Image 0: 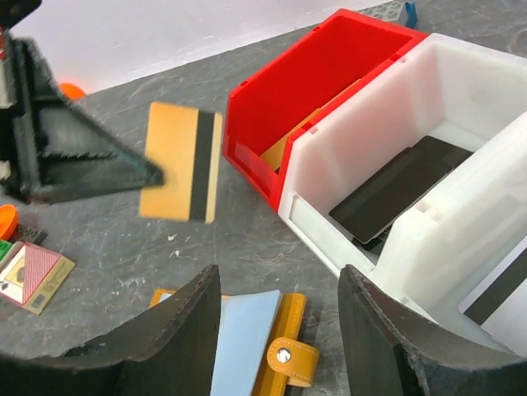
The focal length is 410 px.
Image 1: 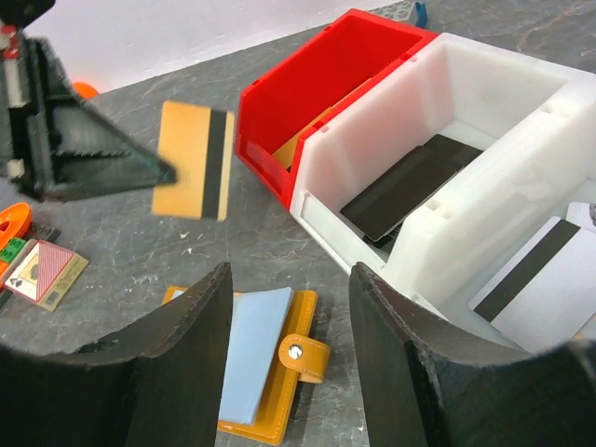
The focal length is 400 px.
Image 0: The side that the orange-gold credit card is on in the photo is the left.
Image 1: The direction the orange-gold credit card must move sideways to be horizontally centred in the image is right.
